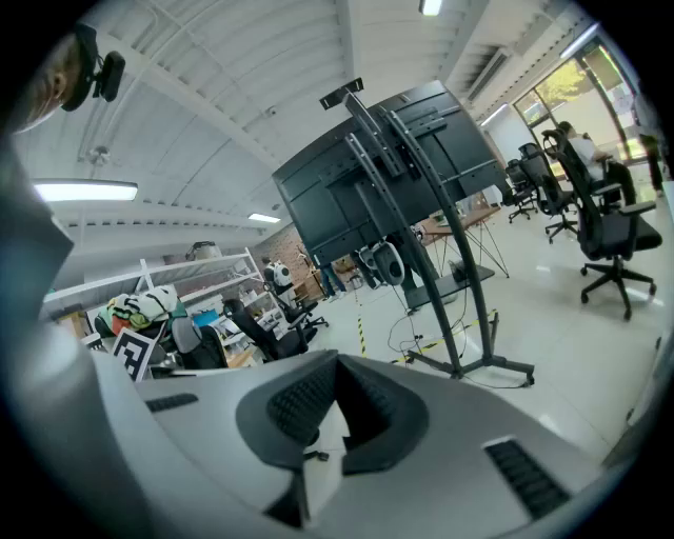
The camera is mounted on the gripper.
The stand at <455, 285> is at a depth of 2.4 feet.
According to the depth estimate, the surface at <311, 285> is 14.6 feet from the camera.
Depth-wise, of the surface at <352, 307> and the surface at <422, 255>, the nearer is the surface at <422, 255>.
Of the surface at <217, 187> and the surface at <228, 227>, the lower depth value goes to the surface at <217, 187>.
